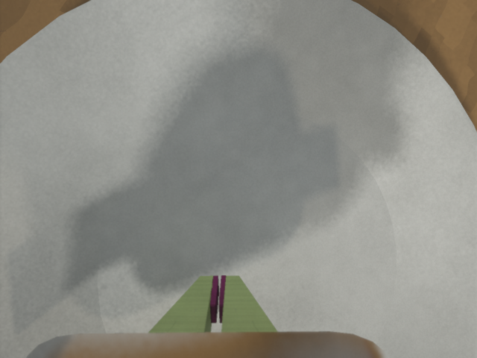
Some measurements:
Q: In which direction and by how much should the end effector translate sideways to align with the spot at x=204, y=38? [meters]
A: Left 0.007 metres
Q: How far is the plate seen at x=235, y=174 from my fingertips? [meters]
A: 0.050 metres
Q: What distance along the pointing axis separates the jaws from the spot at x=387, y=66? [meters]
A: 0.067 metres
Q: Am I, at my fingertips, closer than 0.2 metres to the spot at x=128, y=119?
A: Yes
Q: How much does the wrist need to advance for the fingertips to be even with the spot at x=204, y=38? [meters]
A: 0.046 metres
Q: Move the end effector until it points at the spot at x=387, y=66 — how far in each direction, sideways and vertical? [meters]
A: Right 0.084 metres, then up 0.082 metres
